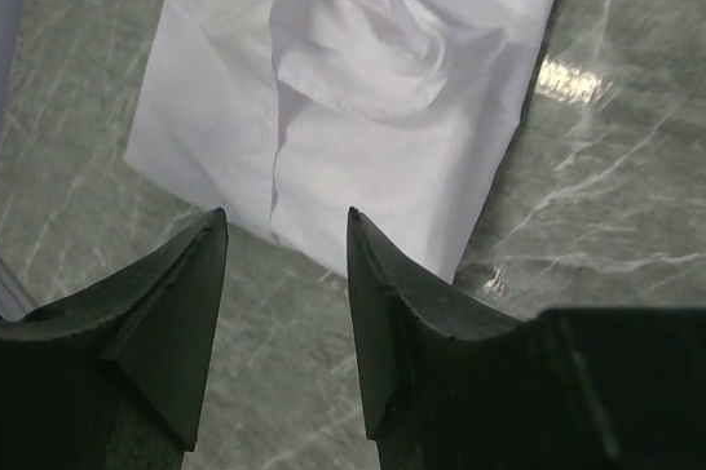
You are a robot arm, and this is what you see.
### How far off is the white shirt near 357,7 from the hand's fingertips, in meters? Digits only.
0.173

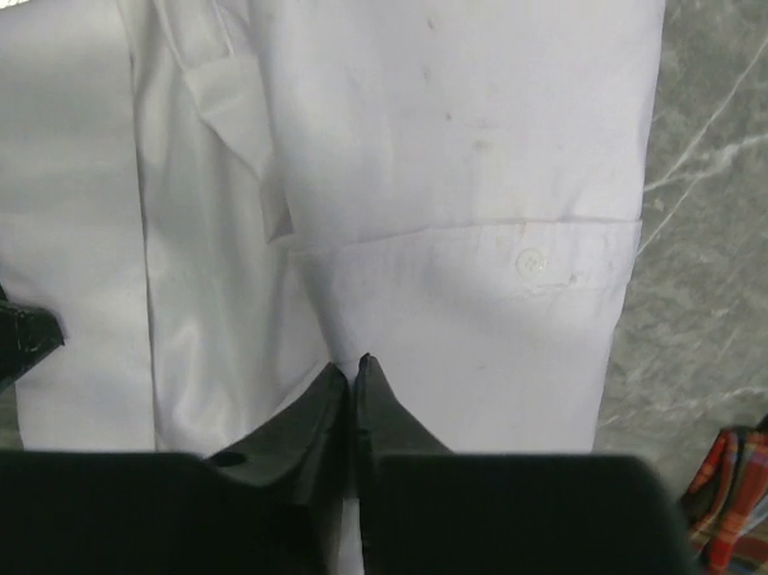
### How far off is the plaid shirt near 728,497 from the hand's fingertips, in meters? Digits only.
0.355

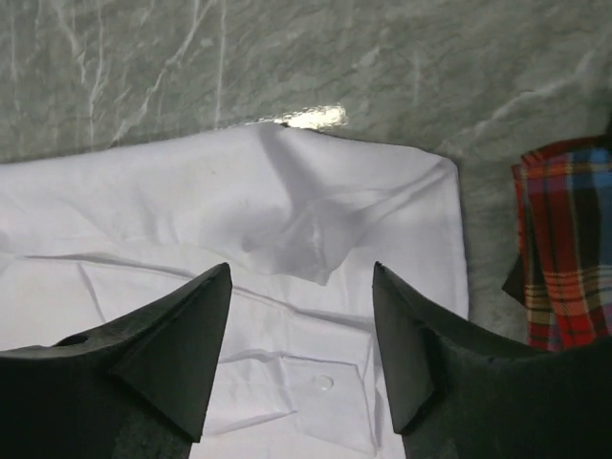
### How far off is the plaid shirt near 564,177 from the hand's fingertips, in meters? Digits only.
0.128

